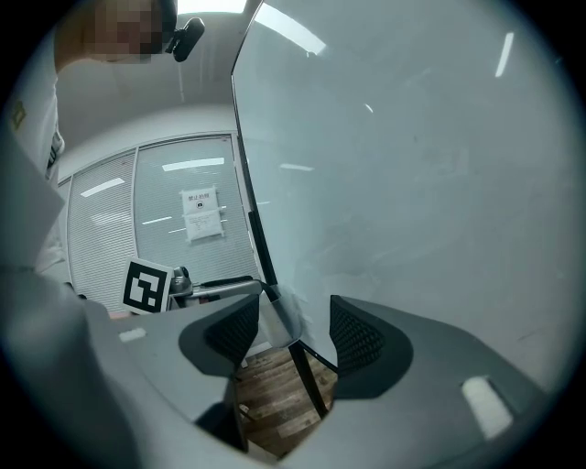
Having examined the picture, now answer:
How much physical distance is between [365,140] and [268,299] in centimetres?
23.1

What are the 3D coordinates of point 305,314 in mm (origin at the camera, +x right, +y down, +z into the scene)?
(21, 142, 219)

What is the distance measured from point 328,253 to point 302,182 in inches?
3.38

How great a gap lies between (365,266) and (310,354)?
25.5cm

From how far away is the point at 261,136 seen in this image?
215mm

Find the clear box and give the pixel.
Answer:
[280, 315]

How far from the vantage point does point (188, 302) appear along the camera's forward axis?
13.8 centimetres

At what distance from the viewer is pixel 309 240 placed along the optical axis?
170 millimetres

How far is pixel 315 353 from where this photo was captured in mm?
221

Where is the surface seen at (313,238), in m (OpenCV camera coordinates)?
(0.024, 0.007, 0.162)

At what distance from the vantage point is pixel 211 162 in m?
1.20

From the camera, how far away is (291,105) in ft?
0.45

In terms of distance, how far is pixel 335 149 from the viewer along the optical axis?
4.28 inches

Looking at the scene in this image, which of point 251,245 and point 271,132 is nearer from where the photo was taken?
point 271,132

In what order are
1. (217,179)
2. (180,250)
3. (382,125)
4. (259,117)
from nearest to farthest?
(382,125) < (259,117) < (180,250) < (217,179)

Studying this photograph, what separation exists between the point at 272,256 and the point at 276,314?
0.11m

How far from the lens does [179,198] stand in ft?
3.38

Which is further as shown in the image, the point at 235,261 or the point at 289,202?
the point at 235,261
